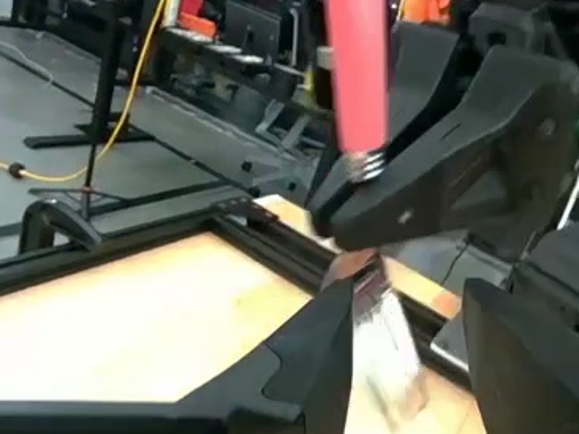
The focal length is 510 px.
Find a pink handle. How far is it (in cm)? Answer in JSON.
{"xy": [356, 135], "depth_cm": 12.6}
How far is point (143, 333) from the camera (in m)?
0.402
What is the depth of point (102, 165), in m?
2.635
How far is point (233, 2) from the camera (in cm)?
226.1
